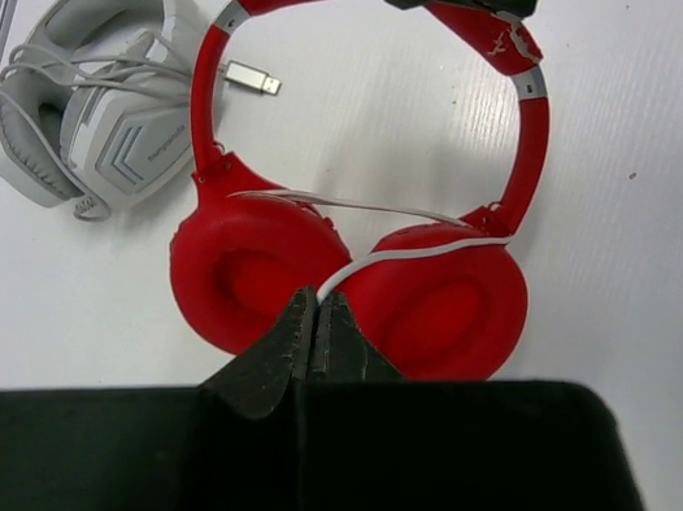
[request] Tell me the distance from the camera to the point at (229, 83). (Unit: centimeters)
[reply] 42.6 cm.
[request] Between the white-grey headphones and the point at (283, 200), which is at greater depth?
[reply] The white-grey headphones.
